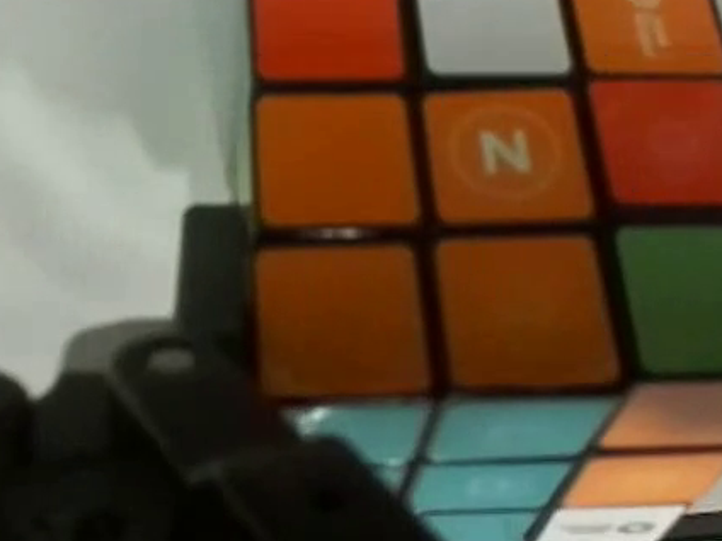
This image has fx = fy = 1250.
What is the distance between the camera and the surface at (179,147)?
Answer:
6.9 inches
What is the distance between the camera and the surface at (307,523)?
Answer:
3.5 inches
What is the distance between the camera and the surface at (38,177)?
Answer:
7.0 inches
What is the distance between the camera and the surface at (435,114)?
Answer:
5.7 inches
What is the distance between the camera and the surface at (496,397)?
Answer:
5.2 inches
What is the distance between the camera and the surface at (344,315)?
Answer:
5.3 inches
